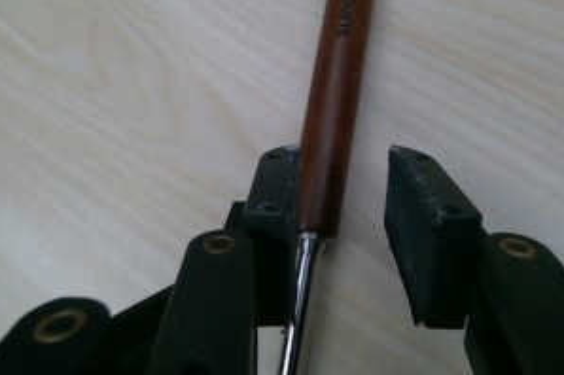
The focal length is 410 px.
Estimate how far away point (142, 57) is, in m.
0.168
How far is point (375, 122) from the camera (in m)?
0.154
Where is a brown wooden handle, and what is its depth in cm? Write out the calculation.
Location: (328, 124)
Edges: (313, 72), (360, 79)
Span in pixels = sqrt((360 - 313)^2 + (79 - 72)^2) = 48 px
Actual span: about 1.7 cm
Depth = focal length * actual span / span in pixels = 410 * 1.7 / 48 = 14.5 cm
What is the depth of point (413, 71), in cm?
15.8
